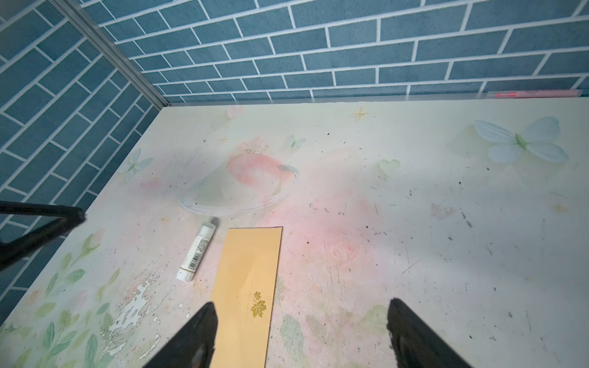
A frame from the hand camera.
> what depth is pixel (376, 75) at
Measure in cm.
about 43.1 centimetres
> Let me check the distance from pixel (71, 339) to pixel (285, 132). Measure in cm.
about 54.8 centimetres
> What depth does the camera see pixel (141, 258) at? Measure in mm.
about 420 millimetres
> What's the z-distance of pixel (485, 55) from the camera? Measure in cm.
about 34.5 centimetres
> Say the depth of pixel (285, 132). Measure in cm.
about 47.2 centimetres
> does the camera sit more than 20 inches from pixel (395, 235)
no
